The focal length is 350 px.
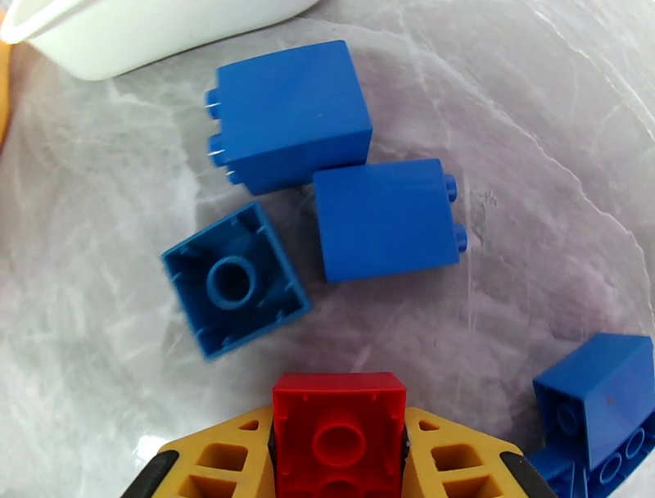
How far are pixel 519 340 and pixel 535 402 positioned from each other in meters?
0.027

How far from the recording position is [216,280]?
0.087 metres

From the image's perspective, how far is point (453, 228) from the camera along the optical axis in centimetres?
9.4

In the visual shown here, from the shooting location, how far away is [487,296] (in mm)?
106

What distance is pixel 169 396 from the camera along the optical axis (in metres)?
0.102

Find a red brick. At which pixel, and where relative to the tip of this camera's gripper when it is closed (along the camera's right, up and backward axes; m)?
(340,409), offset (-0.001, 0.012, 0.015)

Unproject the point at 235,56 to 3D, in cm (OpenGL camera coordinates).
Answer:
(-4.1, 7.9, -11.9)

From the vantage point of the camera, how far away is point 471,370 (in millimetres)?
103

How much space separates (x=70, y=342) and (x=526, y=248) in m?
0.181

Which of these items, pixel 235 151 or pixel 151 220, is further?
pixel 151 220

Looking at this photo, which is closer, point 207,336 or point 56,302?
point 207,336

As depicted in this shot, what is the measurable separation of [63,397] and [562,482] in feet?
0.657

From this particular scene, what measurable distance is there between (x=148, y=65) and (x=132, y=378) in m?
0.131

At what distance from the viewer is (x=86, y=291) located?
4.23 inches

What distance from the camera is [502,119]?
115 mm

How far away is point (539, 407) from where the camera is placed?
100 millimetres

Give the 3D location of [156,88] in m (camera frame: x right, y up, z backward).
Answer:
(-0.076, 0.069, -0.118)
